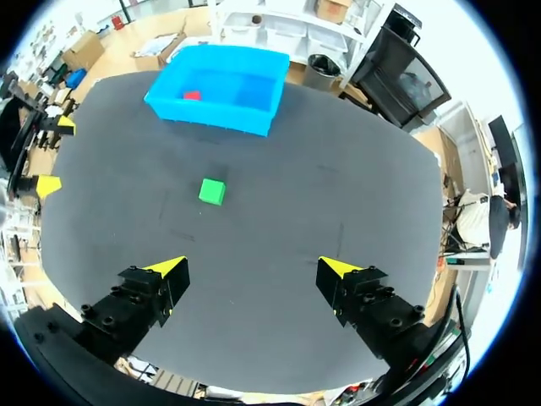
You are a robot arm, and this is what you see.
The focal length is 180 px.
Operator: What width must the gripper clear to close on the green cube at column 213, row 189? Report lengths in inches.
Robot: 1.4
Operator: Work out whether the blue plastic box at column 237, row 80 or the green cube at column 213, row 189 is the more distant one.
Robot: blue plastic box
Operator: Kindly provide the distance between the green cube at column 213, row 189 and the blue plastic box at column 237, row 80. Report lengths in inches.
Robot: 9.5
